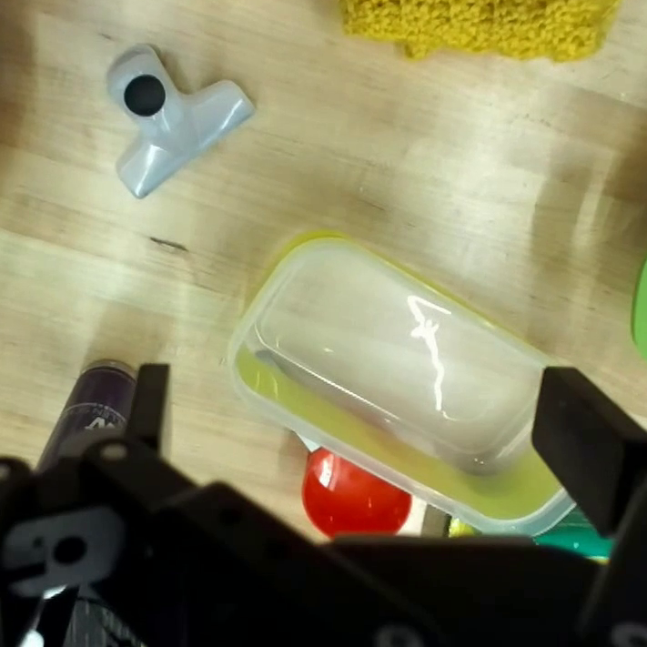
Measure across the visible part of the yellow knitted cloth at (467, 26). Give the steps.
Physical size ≈ 12.6 cm
Opposite edges: (345, 26), (609, 26)
Size in the image = 609 - 345 = 264 px
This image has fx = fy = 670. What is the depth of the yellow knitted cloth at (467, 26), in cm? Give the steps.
Depth = focal length × physical size / size in the image = 670 × 12.6 / 264 = 32.0 cm
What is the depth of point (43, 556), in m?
0.11
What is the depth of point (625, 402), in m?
0.46
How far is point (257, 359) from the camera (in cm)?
44.8
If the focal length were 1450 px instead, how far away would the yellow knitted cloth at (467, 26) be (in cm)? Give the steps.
Depth = focal length × physical size / size in the image = 1450 × 12.6 / 264 = 69.2 cm
